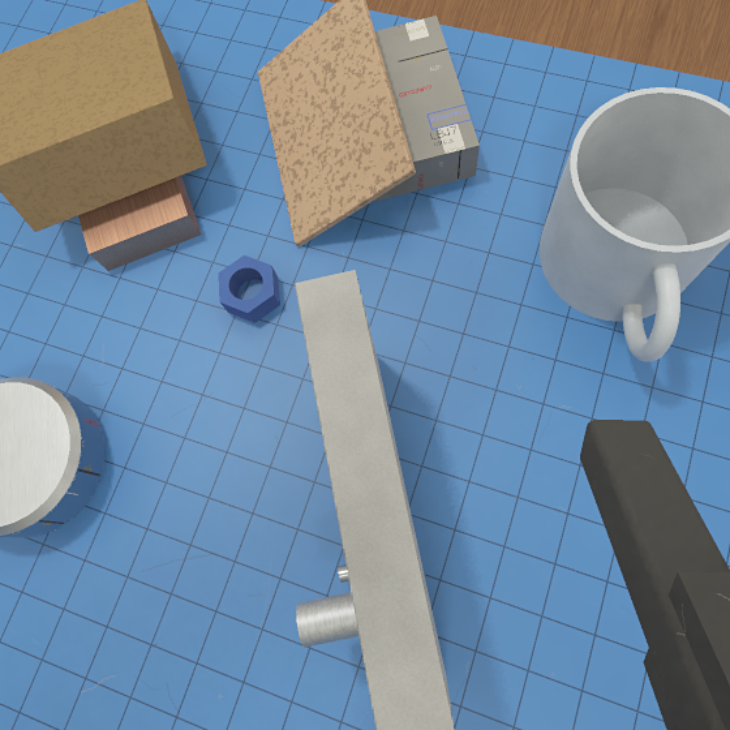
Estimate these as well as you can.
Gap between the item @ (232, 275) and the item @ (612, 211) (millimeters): 156
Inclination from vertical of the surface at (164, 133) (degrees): 18
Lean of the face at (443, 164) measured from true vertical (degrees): 0
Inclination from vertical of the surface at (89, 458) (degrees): 0
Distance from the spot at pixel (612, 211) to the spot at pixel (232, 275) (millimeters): 226
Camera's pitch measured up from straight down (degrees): 17
